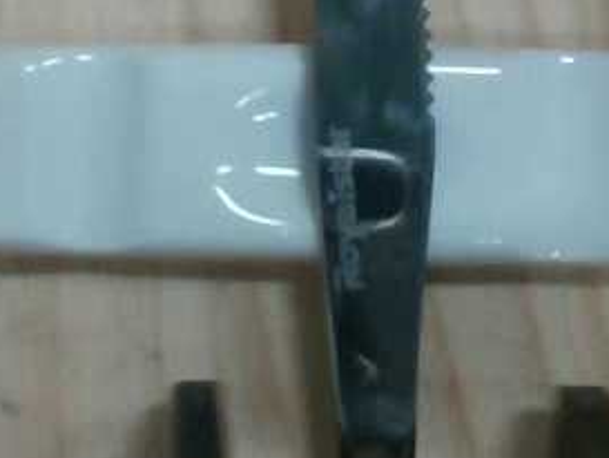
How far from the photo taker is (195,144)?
0.204 metres

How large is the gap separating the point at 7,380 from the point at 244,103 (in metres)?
0.057

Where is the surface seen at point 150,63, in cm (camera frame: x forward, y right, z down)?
(20.4, -2.3, -2.5)

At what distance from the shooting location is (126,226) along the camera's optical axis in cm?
20.3

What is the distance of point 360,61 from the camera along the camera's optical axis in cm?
20.2

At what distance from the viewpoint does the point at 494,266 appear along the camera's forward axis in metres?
0.217

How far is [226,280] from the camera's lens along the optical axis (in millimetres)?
213

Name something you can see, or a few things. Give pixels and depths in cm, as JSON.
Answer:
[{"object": "knife", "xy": [369, 117], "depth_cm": 20.2}]

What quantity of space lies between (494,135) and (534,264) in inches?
0.90

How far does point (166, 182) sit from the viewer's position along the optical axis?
203mm

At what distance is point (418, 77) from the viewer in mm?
203

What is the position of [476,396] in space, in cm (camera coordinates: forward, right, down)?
(21.7, 2.7, 2.6)

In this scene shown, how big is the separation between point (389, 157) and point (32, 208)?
0.178ft

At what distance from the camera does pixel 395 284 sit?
203 millimetres

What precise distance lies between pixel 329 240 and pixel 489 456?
4.5 cm
